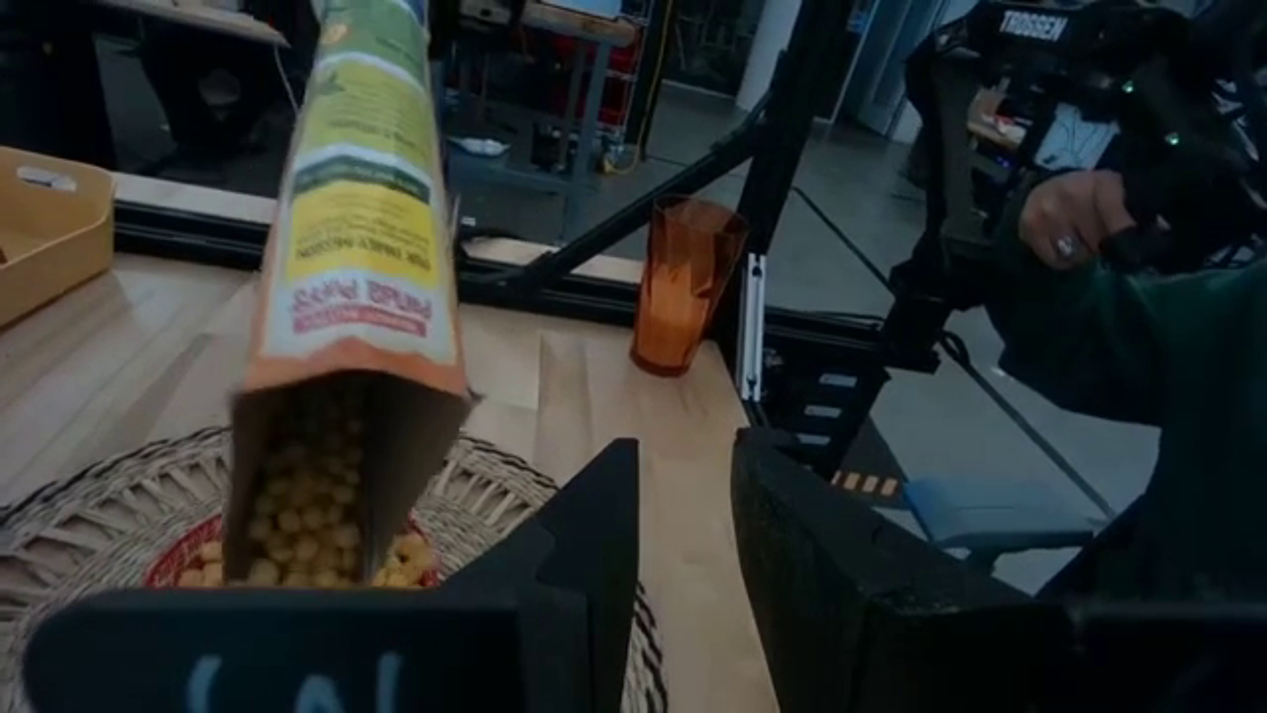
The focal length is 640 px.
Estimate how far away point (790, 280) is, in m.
3.164
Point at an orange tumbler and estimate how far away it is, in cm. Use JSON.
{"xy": [697, 236], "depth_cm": 56.9}
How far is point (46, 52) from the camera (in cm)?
219.2
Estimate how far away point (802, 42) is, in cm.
56.0
